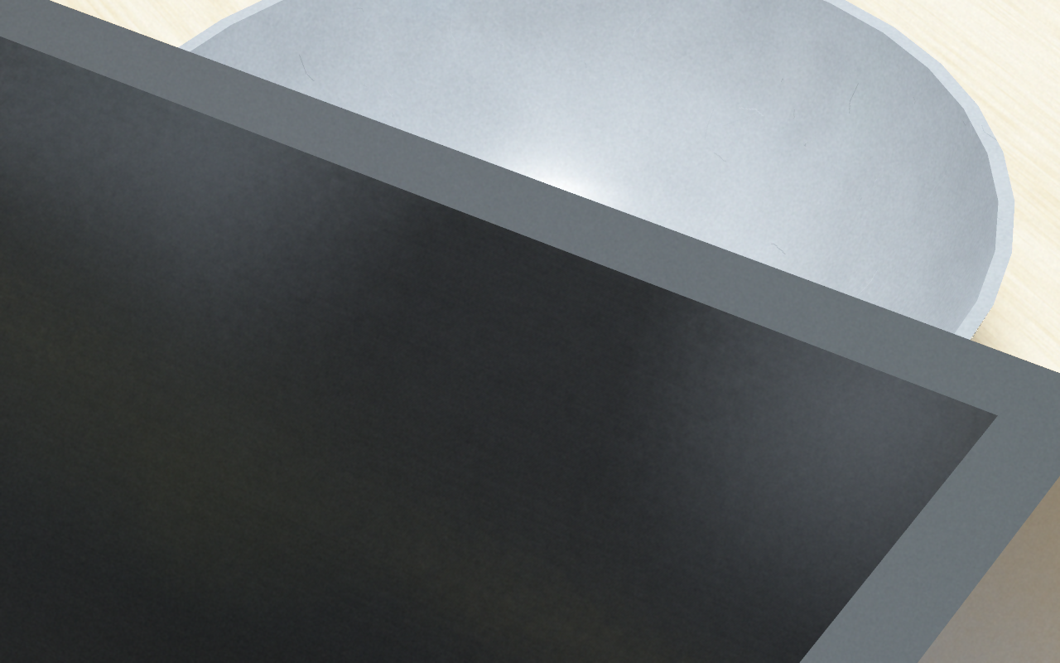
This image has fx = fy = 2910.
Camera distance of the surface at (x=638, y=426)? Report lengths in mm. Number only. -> 344
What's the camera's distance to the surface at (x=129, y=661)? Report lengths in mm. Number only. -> 442
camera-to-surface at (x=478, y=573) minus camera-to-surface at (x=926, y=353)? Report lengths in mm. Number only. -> 61
